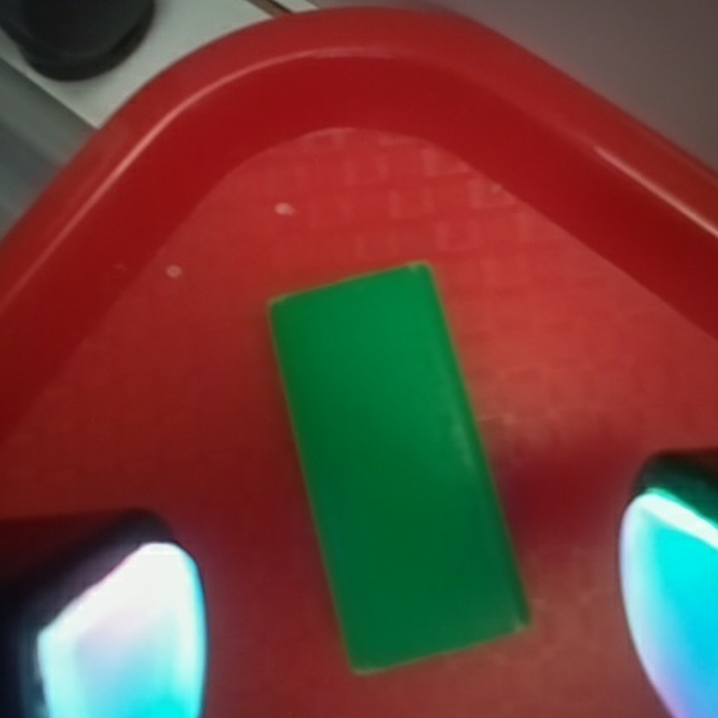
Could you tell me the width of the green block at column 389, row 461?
About 2.8 centimeters across.
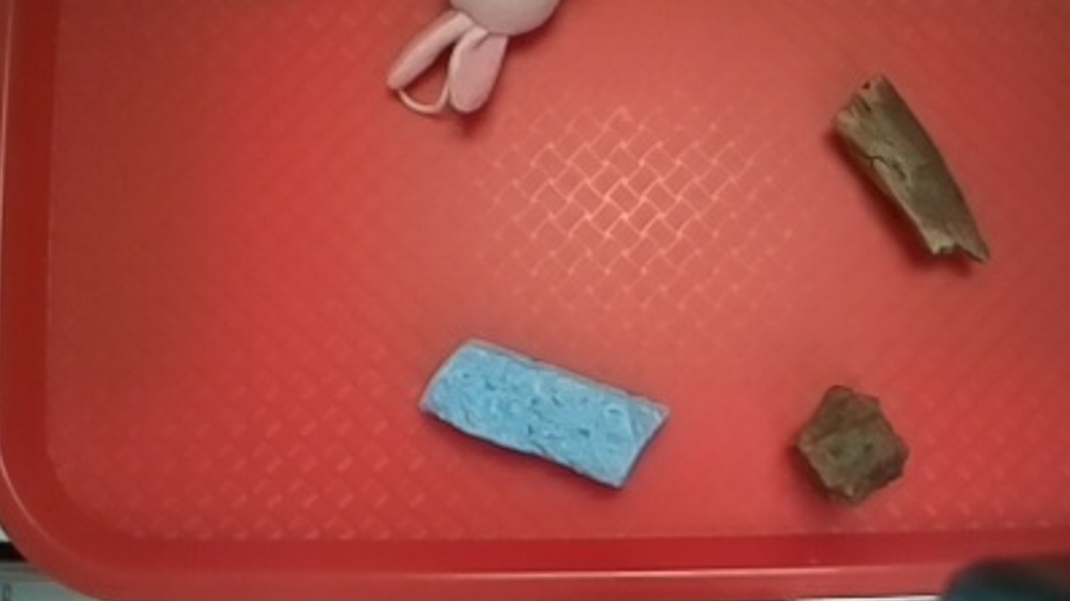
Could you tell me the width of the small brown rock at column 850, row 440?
About 3.0 centimeters across.
